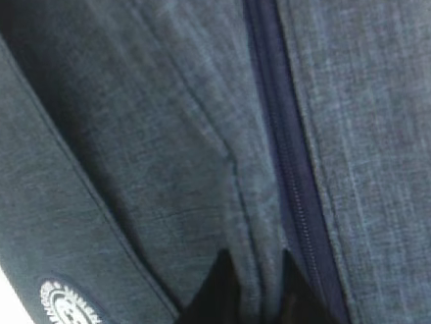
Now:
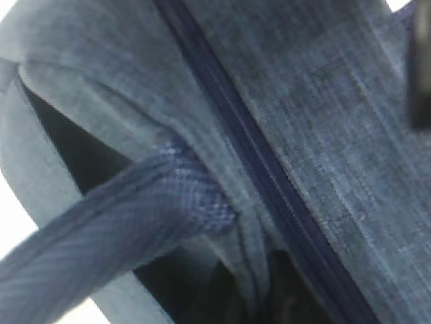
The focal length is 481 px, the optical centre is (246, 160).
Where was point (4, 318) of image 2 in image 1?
out of view
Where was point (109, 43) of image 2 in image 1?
out of view
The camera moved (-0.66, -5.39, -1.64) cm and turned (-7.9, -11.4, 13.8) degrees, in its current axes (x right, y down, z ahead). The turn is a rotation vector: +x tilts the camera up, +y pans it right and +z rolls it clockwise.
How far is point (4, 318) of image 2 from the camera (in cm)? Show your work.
Match in image 1: out of view, so can't triangulate
Depth ≈ 9.2 cm
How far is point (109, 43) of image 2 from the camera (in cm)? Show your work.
Match in image 1: out of view, so can't triangulate
Depth ≈ 9.7 cm
